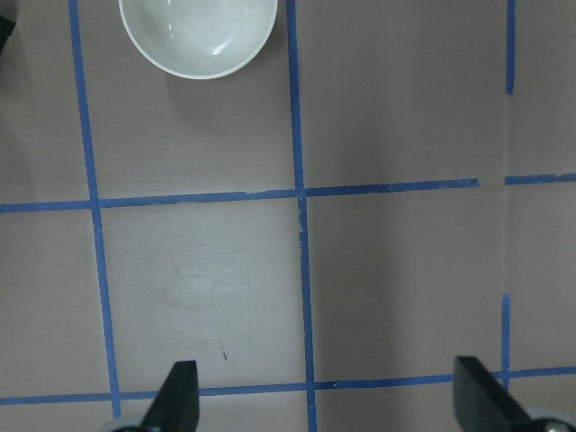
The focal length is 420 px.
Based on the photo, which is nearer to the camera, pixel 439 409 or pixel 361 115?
pixel 361 115

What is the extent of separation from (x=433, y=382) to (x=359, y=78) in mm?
375

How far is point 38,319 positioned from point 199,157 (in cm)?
27.7

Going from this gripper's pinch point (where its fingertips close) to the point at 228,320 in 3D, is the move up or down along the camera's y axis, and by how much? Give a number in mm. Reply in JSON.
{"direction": "down", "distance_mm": 67}

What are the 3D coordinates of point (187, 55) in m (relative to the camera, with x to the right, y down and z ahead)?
(-0.111, -0.176, 0.452)

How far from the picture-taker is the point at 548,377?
1.693 feet

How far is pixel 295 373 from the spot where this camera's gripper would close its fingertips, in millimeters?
375

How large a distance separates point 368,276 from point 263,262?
0.13 metres

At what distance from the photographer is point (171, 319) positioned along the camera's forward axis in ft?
1.64

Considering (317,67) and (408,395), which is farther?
(408,395)

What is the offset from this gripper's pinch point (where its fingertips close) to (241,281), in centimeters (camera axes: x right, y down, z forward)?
(-7.0, 1.8, 33.6)

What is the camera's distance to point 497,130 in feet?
1.56

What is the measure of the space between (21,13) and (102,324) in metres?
0.36

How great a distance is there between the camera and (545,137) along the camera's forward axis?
47.9cm

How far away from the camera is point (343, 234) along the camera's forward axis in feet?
1.61

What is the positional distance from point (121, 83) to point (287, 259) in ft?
0.90

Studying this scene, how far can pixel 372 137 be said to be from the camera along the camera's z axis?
47.6cm

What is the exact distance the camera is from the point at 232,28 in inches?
18.11

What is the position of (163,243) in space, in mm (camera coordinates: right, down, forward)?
(-149, 30, 489)

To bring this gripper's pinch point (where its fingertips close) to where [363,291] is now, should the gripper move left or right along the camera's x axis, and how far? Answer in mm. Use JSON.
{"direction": "right", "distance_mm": 74}

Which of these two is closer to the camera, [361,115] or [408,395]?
[361,115]

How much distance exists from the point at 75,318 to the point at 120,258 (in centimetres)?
9.3

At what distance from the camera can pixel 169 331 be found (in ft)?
1.65

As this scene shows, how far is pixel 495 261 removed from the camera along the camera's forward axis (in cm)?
49.6

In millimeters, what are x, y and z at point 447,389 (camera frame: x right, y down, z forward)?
(195, 212, 516)
